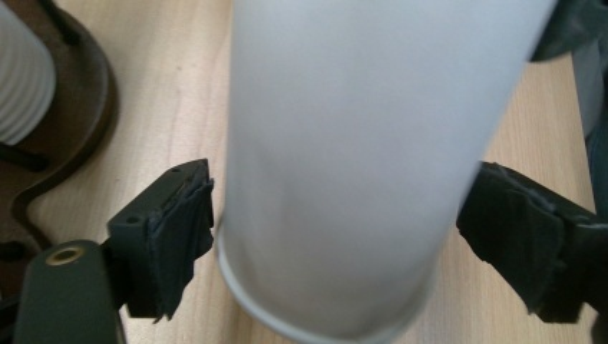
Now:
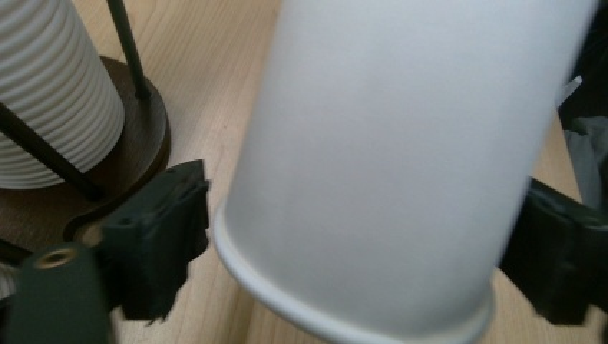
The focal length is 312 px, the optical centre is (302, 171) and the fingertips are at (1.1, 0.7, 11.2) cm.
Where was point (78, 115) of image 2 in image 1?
out of view
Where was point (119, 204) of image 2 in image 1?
[70, 173]
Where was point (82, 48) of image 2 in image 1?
out of view
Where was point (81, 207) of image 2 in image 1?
[24, 180]
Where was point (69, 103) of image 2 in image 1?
out of view
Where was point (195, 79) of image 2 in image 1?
[135, 12]
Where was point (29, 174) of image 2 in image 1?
out of view
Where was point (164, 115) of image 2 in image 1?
[103, 61]
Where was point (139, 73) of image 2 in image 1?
[56, 12]
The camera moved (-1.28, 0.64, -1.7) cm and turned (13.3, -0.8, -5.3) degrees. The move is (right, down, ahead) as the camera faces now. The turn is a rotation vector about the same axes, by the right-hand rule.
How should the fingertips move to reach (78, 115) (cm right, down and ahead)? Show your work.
Same point in image 1: out of view, so can't triangulate
Depth by eye ~ 13.4 cm
Right of the camera ~ -9.8 cm
Down from the camera ~ -2.4 cm
From the fingertips = (right, down, depth) - fingertips = (-9.8, -2.4, 13.4) - (1.1, 0.7, 11.2) = (-10.9, -3.1, 2.2) cm
Would closing now pinch that exact spot? no
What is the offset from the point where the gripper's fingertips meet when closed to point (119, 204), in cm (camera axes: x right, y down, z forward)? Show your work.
Same point in image 1: (70, 173)
Lens distortion: small
Corrected for the turn = (70, 173) rotated by (-13.3, 0.8, 5.3) degrees = (69, 224)
Shift in x = 69 - 119 = -50 px
Pixels from centre = 69 - 302 = -233 px
Depth = (focal length * move right - pixels from centre * move ahead) / shift = (312 * (-1.28) - (-233) * (-1.7)) / (-50) = (-399.36 - 396.1) / (-50) = -795.46 / (-50) = 15.9 cm
Right of the camera = (x - centre x) * depth / focal length = (119 - 302) * 15.9 / 312 = -9.3 cm
Down from the camera = (y - centre y) * depth / focal length = (204 - 171) * 15.9 / 312 = 1.7 cm
From the fingertips = (right, down, depth) - fingertips = (-9.3, 1.7, 15.9) - (1.1, 0.7, 11.2) = (-10.4, 1.0, 4.7) cm
Would closing now pinch that exact spot? no
